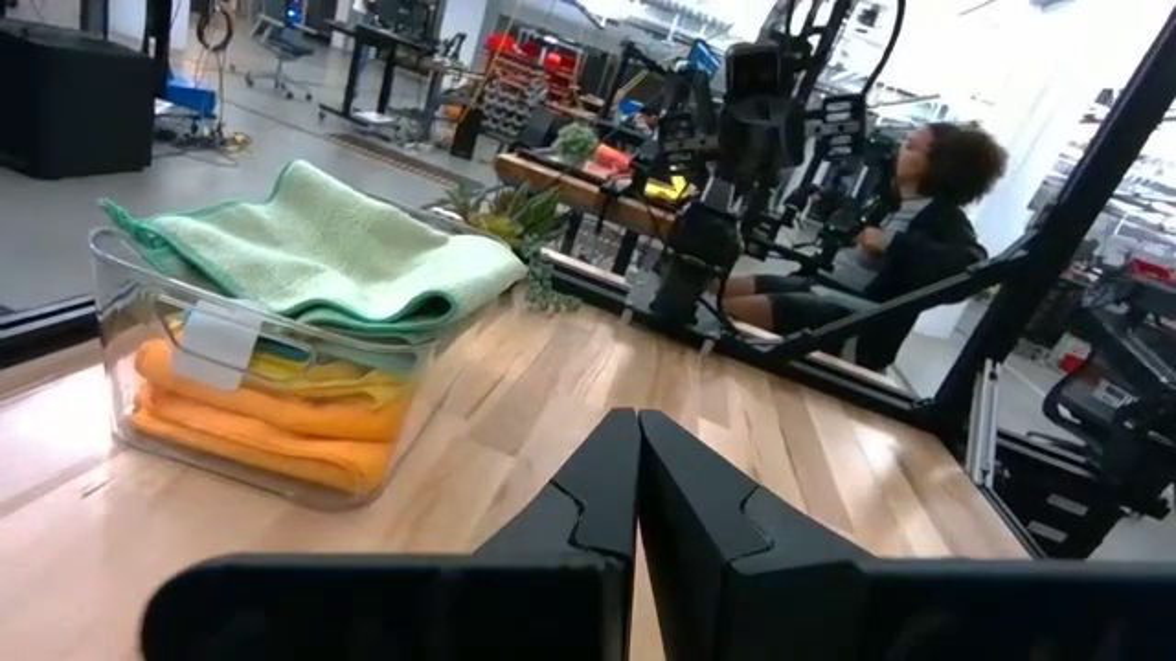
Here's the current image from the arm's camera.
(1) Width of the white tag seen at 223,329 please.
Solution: 32 millimetres
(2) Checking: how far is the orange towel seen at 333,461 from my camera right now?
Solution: 315 millimetres
